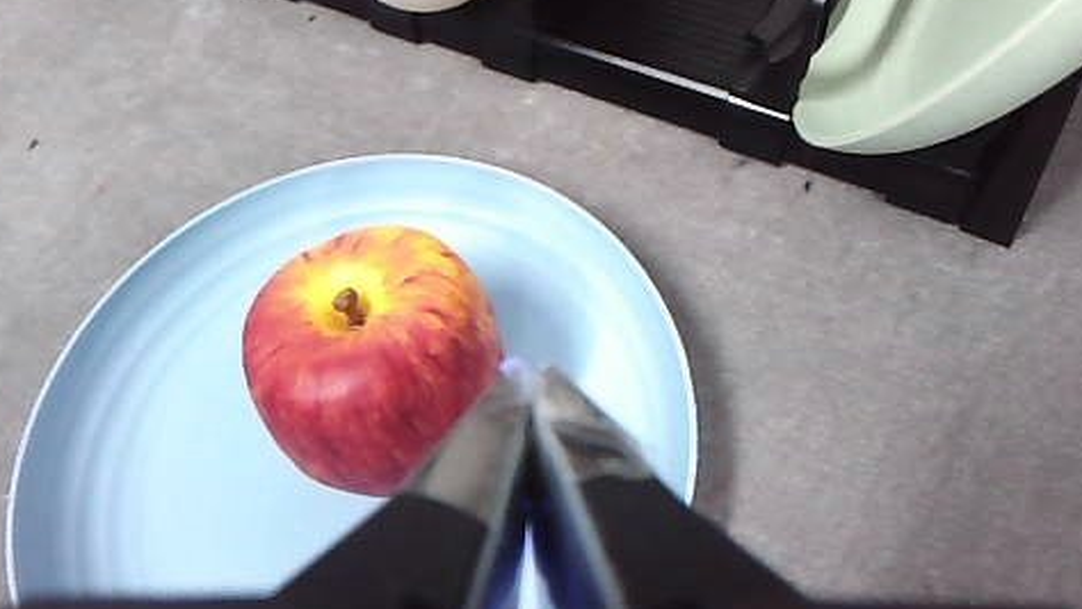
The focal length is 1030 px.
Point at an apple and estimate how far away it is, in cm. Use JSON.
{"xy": [373, 340], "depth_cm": 25.8}
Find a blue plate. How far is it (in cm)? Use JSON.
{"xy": [156, 486], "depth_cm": 31.8}
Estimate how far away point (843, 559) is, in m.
0.286
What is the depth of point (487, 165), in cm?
38.0
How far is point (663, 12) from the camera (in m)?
0.405
